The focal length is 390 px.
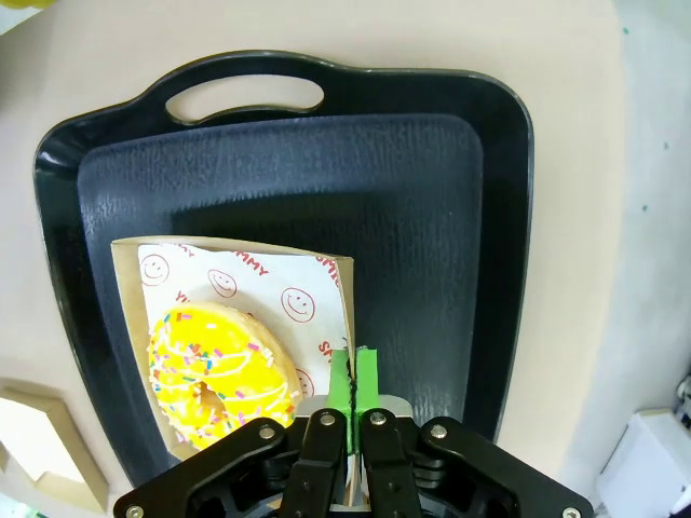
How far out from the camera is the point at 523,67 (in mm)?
182

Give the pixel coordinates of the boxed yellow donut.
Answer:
(217,372)

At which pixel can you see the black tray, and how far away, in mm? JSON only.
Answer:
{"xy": [325, 174], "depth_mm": 204}

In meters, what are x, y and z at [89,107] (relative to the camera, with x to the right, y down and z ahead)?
(-0.167, -0.104, 0.199)

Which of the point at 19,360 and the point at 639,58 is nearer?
the point at 19,360

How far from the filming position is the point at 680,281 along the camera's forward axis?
1.12 m

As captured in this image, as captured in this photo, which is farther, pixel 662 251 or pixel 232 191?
pixel 662 251

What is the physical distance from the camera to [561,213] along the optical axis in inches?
8.12

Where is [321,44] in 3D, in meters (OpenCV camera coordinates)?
(-0.014, -0.119, 0.185)

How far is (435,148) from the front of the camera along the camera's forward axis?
19.6 cm

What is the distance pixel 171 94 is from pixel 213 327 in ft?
0.39

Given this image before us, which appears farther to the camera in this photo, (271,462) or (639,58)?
(639,58)

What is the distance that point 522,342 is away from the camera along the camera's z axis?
0.23 m

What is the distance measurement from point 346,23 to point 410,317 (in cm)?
17.1

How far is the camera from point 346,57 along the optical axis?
0.614 feet

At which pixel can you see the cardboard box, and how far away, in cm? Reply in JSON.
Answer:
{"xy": [293, 292], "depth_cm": 15.9}

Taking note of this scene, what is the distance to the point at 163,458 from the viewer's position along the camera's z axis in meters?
0.28

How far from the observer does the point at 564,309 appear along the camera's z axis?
0.738 feet

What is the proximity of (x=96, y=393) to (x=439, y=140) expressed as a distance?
0.937ft

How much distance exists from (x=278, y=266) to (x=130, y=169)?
12.8cm
